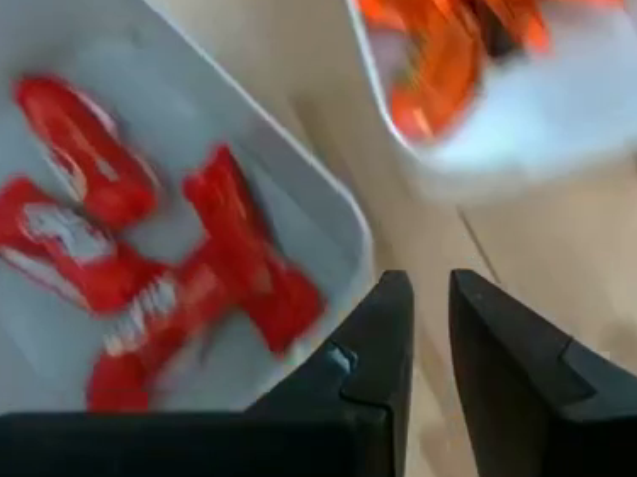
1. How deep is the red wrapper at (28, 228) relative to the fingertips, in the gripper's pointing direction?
4.2 in.
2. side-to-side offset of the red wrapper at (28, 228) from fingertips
Left 6.1 in.
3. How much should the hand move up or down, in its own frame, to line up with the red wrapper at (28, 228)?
Down 1.2 in.
